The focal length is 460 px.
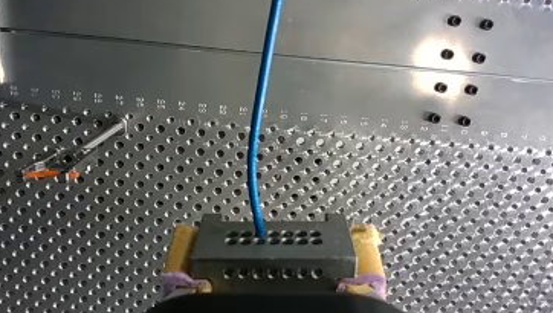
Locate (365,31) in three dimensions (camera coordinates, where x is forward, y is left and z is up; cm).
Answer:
(43.4, -8.3, 11.6)

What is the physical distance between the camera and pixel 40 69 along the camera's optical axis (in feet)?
1.427

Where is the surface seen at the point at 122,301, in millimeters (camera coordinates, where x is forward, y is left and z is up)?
(507, 172, -162)

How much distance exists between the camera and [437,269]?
503 millimetres

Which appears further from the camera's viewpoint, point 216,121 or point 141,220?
point 141,220

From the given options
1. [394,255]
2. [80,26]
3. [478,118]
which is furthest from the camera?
[394,255]

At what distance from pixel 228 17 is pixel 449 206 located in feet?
0.965

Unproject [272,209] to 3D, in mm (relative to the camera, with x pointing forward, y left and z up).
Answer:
(480, 4, -56)

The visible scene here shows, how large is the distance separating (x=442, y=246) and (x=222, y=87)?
28.8cm

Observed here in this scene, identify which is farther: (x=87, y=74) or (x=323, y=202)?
(x=323, y=202)

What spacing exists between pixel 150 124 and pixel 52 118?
9.4 centimetres

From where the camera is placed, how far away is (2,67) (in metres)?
0.433

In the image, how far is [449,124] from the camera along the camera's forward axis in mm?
459

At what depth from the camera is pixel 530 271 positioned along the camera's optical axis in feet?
1.658

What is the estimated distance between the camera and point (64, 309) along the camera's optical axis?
1.653 ft

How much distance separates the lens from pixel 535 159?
0.472m

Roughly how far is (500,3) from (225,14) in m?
0.251

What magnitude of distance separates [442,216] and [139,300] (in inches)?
13.41

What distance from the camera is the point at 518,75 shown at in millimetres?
448

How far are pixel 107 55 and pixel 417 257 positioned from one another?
37.9cm

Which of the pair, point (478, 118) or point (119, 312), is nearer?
point (478, 118)

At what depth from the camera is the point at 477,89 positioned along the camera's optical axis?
17.65 inches

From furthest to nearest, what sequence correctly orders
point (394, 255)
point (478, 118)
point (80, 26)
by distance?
1. point (394, 255)
2. point (478, 118)
3. point (80, 26)
